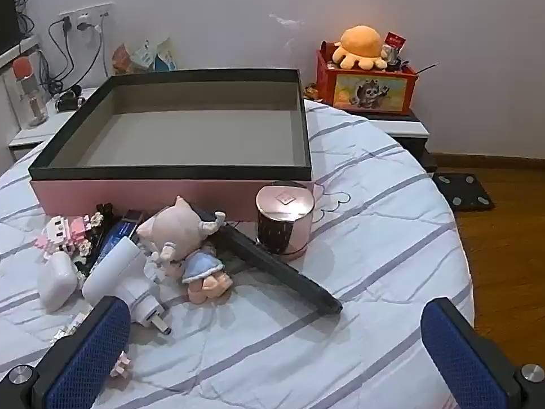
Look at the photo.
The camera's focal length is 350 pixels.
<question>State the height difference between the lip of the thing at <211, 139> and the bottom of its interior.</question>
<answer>5.2 centimeters</answer>
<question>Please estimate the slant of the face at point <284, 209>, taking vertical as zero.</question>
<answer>87°</answer>
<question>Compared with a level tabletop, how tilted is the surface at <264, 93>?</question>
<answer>77°</answer>
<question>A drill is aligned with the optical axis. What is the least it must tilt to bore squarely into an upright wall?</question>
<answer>42°</answer>
